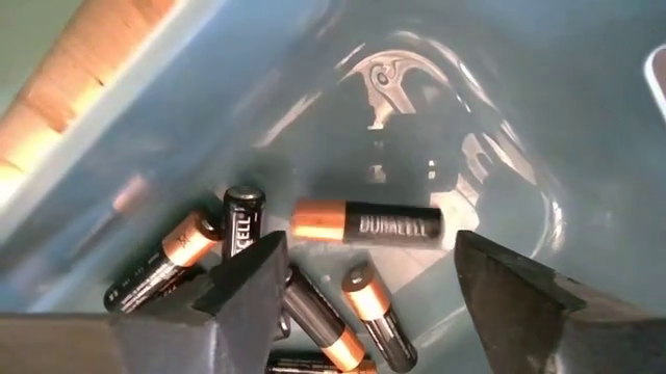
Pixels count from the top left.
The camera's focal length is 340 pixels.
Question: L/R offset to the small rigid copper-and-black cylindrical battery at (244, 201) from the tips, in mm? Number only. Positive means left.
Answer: 41

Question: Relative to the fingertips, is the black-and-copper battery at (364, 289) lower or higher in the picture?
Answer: lower

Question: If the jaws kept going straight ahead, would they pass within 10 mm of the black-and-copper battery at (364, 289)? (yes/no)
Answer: no

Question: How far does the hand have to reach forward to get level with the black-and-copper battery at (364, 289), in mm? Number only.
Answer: 7

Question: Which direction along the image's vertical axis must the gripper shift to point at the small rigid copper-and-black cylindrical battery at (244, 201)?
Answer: up

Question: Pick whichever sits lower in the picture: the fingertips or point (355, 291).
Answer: point (355, 291)

